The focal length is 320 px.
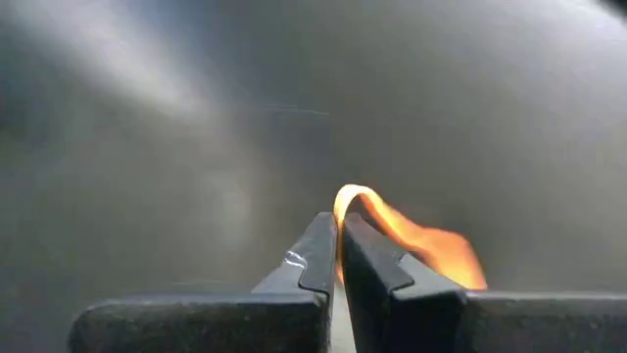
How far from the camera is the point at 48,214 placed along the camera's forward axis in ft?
0.644

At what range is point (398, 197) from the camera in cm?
16.0

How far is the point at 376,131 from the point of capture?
16.6cm

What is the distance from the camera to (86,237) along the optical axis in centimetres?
18.9

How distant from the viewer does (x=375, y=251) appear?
7.5 cm

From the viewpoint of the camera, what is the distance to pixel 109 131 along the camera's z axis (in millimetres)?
195

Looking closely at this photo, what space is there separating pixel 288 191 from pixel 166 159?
7.7 centimetres

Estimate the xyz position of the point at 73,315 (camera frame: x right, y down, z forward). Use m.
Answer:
(-0.140, 0.082, 0.185)

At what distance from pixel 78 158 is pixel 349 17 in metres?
0.184

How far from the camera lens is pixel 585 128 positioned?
0.486 ft

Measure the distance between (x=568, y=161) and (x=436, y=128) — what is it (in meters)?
0.061

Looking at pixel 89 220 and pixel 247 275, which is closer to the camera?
pixel 247 275

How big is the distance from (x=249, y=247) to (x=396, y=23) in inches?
5.66

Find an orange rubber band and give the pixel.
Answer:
(416,243)

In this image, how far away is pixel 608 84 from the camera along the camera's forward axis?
0.148 m

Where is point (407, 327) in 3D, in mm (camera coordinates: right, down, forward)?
(15, 25, 52)

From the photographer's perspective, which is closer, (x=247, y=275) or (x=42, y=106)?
(x=247, y=275)
